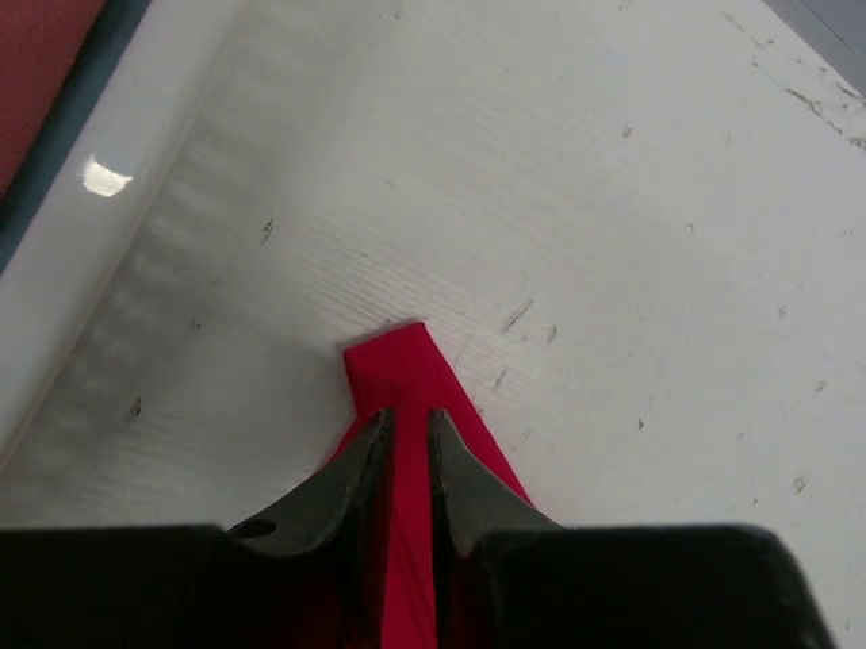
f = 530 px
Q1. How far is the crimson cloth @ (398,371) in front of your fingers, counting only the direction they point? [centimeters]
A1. 2.0 cm ahead.

